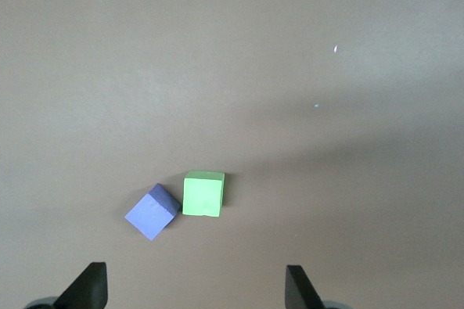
Measured sideways from the fingers, the position of the blue-purple cube at (156,209) is 8.6 cm left.
Looking down the gripper's axis, the fingertips are behind the green cube at (203,186) by 31.5 cm.
In tool coordinates, the vertical delta from the gripper's pointing axis to the green cube at (203,186) is 0.2 cm up.
